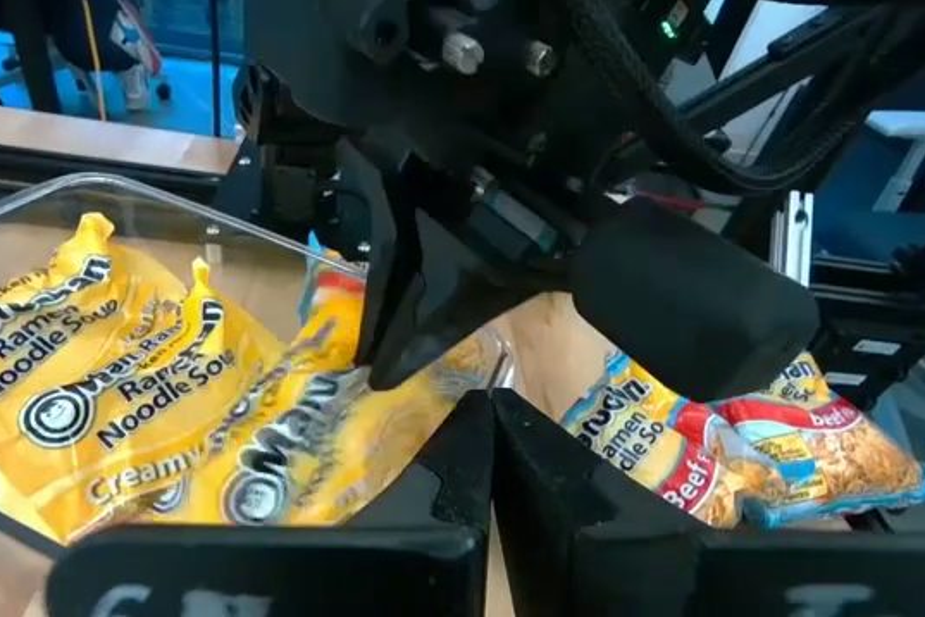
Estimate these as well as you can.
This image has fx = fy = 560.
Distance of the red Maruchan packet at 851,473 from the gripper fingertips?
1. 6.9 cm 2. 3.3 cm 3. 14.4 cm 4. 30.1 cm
4
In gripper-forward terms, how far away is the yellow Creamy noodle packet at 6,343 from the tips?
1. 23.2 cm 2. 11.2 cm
2
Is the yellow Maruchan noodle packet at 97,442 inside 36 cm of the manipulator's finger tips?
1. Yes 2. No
1
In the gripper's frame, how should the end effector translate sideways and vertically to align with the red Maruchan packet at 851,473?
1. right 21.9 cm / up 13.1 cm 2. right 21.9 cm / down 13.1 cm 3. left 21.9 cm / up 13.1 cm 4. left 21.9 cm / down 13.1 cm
2
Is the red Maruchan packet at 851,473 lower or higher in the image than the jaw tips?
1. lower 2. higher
1
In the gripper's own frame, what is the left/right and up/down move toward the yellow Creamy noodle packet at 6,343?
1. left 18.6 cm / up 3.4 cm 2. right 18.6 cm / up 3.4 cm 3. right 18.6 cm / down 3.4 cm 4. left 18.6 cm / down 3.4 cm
4
